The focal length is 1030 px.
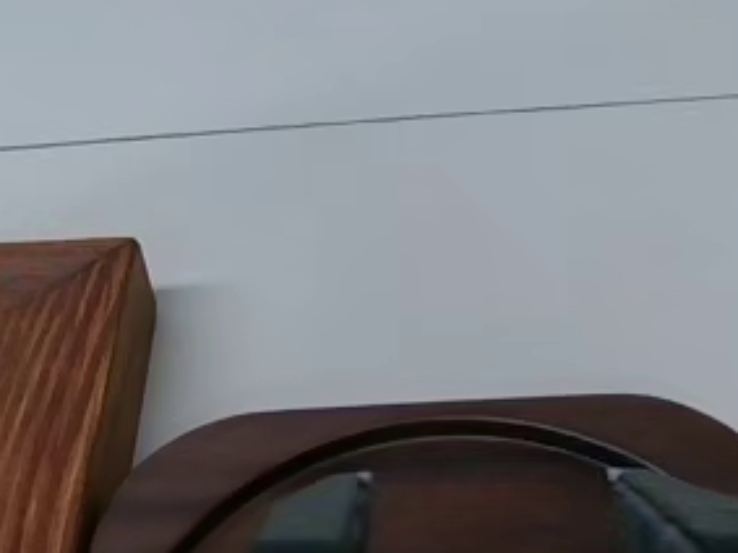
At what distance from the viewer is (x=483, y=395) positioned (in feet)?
0.577

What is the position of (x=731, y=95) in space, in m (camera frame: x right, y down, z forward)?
(0.083, -0.041, 0.239)

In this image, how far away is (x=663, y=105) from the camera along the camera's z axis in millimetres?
237

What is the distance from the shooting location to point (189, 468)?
148 mm

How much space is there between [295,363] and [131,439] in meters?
0.033

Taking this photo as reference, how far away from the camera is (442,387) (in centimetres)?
17.8

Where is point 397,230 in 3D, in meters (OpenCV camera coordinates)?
(0.006, -0.009, 0.210)

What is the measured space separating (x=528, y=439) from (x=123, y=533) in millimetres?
60

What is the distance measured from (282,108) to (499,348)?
8.8 cm

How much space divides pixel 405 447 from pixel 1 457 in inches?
2.32

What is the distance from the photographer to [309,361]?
0.183 m

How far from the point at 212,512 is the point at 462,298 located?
7.2 cm

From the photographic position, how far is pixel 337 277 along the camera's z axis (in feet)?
0.655

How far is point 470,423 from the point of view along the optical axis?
153 mm

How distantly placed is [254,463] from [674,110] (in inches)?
5.45

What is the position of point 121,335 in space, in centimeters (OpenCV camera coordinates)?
(-4.0, 1.0, 16.7)

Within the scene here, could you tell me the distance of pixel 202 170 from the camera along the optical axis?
0.746 ft

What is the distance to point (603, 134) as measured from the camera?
23.0cm
